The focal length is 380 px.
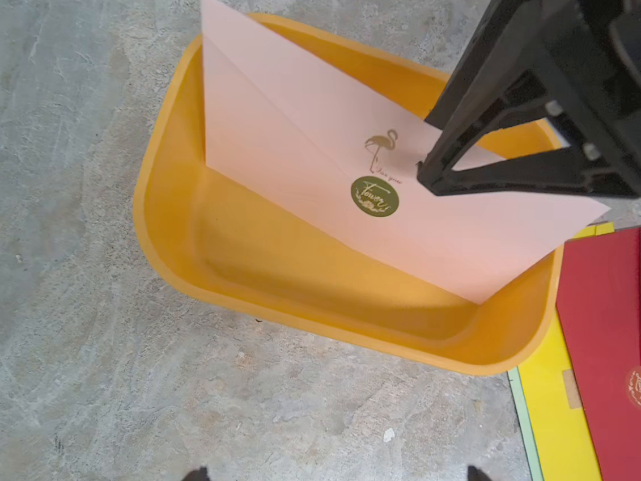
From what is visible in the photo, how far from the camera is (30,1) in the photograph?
29.1 centimetres

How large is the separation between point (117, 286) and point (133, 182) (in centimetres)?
6.7

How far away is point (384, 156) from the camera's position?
0.212 meters

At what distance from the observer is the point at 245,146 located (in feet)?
0.806

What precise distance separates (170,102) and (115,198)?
0.270 ft

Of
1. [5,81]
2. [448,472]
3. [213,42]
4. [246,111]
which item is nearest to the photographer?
[213,42]

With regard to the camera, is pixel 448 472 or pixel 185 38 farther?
pixel 185 38

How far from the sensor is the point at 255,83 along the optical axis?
0.681 ft

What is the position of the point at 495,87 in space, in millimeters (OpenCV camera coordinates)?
(58, -47, 126)

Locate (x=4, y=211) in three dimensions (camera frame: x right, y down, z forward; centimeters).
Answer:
(-20.4, -1.7, 26.0)

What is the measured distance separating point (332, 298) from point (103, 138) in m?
0.189

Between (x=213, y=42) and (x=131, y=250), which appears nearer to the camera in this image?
(x=213, y=42)

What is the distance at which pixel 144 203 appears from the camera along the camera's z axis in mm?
212

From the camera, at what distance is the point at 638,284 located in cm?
28.8

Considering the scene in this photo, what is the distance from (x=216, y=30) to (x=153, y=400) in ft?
0.672

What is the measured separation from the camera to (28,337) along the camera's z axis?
0.246 meters

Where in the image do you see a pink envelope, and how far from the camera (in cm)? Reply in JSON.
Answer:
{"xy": [327, 135], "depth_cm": 21.7}

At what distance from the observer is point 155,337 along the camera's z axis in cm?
25.1
